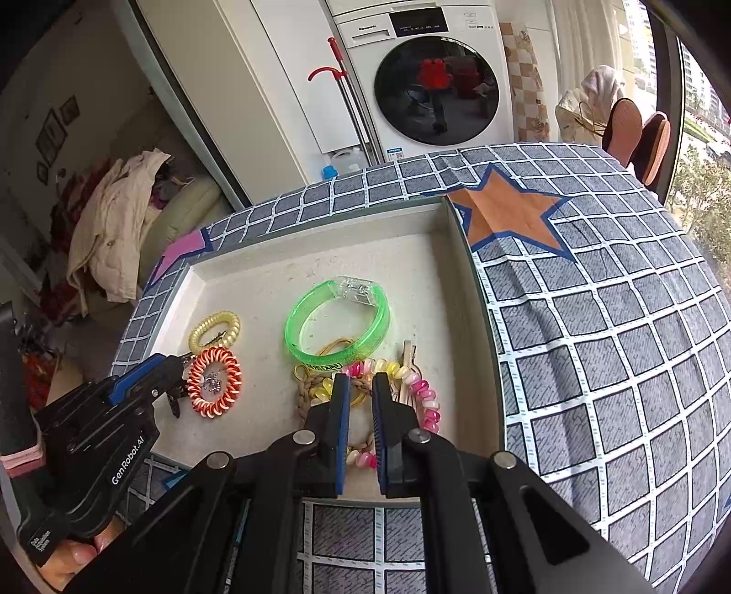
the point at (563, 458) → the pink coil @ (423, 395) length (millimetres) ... 93
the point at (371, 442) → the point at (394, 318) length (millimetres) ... 87
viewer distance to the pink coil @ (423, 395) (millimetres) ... 148
